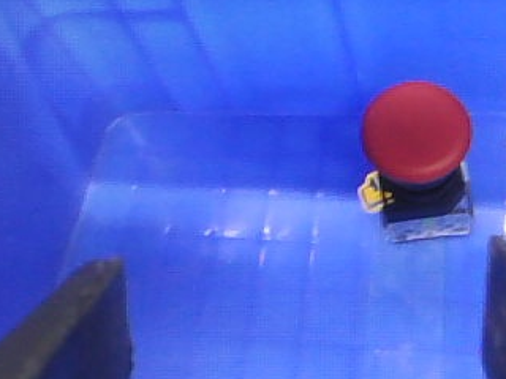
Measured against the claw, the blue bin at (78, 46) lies left.
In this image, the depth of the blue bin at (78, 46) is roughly 34cm.
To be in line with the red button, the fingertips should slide 4cm to the right.
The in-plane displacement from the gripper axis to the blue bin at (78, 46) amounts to 9cm to the left and 3cm down.
